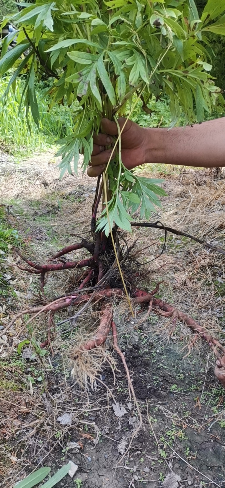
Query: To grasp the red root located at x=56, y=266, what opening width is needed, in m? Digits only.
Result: 0.014
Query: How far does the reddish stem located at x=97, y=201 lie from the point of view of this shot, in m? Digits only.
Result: 0.873
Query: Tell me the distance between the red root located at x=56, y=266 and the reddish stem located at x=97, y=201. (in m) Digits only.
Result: 0.154
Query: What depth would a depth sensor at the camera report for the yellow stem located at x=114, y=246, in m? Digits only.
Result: 0.710
